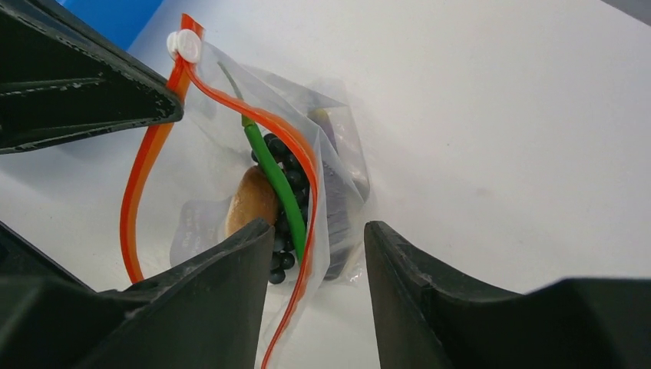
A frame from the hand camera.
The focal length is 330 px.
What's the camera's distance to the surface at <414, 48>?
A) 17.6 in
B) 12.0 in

A

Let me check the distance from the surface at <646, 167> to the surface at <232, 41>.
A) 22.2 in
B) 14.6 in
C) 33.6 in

A

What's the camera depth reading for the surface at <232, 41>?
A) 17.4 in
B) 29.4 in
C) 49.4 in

A

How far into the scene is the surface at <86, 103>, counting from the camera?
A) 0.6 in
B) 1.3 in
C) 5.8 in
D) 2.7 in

C

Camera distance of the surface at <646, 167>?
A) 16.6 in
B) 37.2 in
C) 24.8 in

A

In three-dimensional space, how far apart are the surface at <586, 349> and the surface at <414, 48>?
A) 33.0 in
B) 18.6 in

B

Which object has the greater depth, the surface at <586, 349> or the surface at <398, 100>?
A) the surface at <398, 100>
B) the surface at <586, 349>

A

